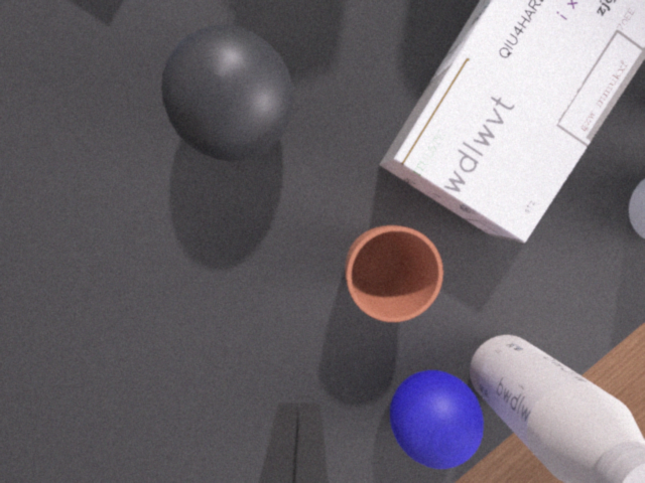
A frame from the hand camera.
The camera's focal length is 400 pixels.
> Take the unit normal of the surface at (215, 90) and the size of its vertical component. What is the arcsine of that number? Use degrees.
81 degrees
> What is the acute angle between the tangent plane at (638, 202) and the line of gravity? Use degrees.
0 degrees
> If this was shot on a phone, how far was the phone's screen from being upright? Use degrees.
83 degrees
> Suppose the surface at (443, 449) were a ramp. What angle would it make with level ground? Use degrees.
10 degrees
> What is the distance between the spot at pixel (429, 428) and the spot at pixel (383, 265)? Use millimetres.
99 mm
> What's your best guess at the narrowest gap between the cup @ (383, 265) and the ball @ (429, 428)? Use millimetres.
52 mm
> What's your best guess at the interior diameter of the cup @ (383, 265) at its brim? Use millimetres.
47 mm
